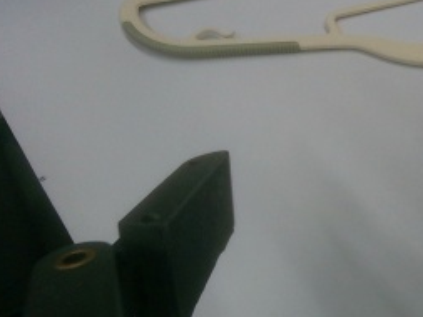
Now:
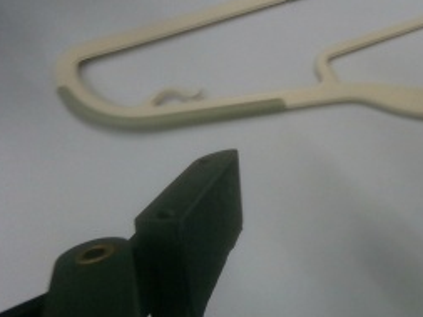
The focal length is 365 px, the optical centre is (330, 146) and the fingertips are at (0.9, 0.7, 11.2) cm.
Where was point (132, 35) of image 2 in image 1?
out of view
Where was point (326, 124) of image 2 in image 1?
[330, 63]
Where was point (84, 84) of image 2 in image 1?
[143, 22]
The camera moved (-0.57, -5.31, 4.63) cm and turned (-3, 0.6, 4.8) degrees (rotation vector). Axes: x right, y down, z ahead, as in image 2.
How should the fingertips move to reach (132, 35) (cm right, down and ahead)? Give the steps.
Match in image 1: out of view, so can't triangulate
Estimated depth ≈ 20.9 cm
Right of the camera = (x - centre x) * depth / focal length = (132 - 330) * 20.9 / 365 = -11.3 cm
Down from the camera = (y - centre y) * depth / focal length = (35 - 146) * 20.9 / 365 = -6.4 cm
From the fingertips = (right, down, depth) - fingertips = (-11.3, -6.4, 20.9) - (0.9, 0.7, 11.2) = (-12.2, -7.1, 9.7) cm
Is that point where the fingertips would close? no
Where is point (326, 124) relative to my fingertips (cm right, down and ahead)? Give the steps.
Match in image 1: (330, 63)
Lens distortion: small
Corrected for the turn = (330, 63) rotated by (3, -0.6, -4.8) degrees = (318, 43)
Parallax in y = 43 - 124 = -81 px
Pixels from centre = 43 - 146 = -103 px
Depth = (focal length * move down - pixels from centre * move ahead) / parallax = (365 * (-5.31) - (-103) * 4.63) / (-81) = (-1938.15 - (-476.89)) / (-81) = -1461.26 / (-81) = 18.0 cm
Right of the camera = (x - centre x) * depth / focal length = (326 - 330) * 18.0 / 365 = -0.2 cm
Down from the camera = (y - centre y) * depth / focal length = (124 - 146) * 18.0 / 365 = -1.1 cm
From the fingertips = (right, down, depth) - fingertips = (-0.2, -1.1, 18.0) - (0.9, 0.7, 11.2) = (-1.1, -1.8, 6.8) cm
Is that point where the fingertips would close? no
